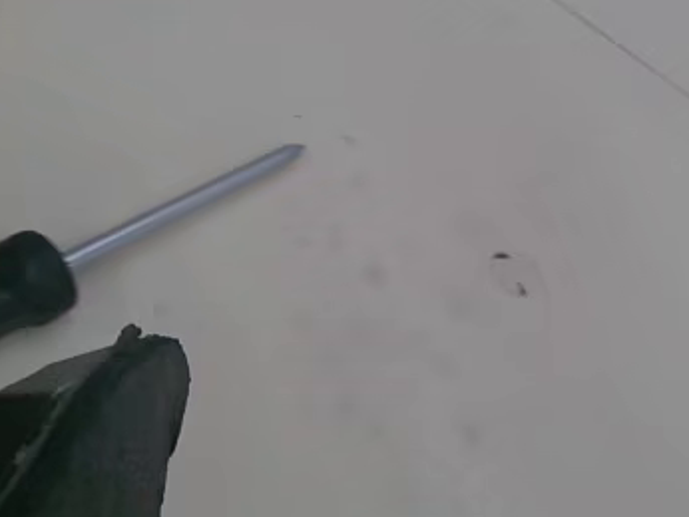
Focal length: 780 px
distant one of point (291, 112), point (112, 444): Point (291, 112)
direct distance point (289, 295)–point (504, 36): 129 millimetres
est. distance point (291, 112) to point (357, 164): 23 millimetres
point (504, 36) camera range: 266 millimetres
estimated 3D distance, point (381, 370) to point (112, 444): 124 millimetres
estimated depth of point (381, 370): 198 millimetres
